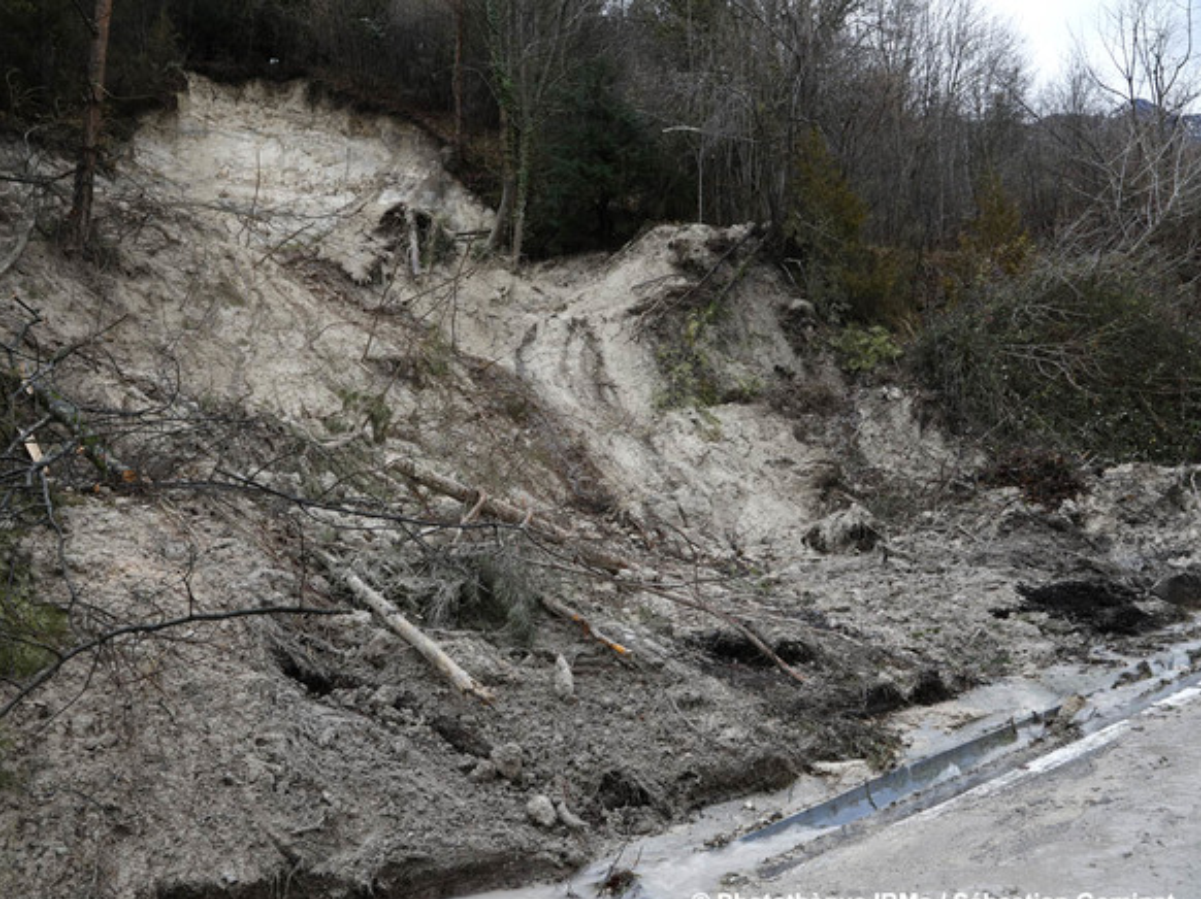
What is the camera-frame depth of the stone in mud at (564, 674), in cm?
503.3
